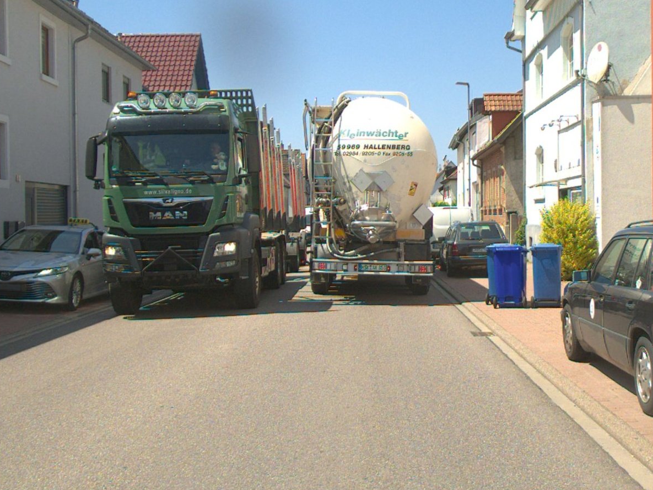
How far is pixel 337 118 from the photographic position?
1640 cm

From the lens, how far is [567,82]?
919 inches

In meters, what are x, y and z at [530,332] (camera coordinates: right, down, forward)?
(2.73, 1.12, 11.76)

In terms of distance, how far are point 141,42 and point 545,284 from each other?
31.0 m

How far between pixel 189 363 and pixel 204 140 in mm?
8276

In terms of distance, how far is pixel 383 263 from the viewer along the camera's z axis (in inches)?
637

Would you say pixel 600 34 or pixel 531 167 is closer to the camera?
pixel 600 34

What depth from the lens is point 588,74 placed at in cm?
2129

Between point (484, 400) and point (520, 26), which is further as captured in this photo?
point (520, 26)

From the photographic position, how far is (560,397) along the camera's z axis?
766 centimetres

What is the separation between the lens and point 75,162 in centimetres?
2556

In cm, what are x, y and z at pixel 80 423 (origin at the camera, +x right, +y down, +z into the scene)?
(-187, 130, 706)

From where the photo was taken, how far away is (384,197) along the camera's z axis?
16.2 metres

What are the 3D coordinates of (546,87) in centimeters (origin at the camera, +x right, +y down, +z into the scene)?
(671, -458, 2664)

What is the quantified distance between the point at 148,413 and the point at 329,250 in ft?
30.4

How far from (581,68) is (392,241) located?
269 inches

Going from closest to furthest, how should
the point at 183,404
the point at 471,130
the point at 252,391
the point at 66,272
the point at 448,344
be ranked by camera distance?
the point at 183,404 < the point at 252,391 < the point at 448,344 < the point at 66,272 < the point at 471,130

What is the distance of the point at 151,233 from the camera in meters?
15.4

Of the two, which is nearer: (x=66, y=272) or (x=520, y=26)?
(x=66, y=272)

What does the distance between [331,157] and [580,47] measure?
8.89 meters

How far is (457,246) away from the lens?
2373 centimetres

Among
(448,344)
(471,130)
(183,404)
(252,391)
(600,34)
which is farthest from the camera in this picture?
(471,130)

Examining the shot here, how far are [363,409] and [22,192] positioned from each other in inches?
649
